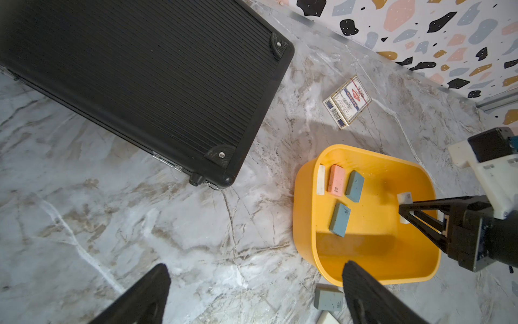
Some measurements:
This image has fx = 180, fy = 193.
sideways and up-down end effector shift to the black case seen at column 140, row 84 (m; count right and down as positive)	-0.11, -0.08
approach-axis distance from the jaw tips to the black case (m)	0.13
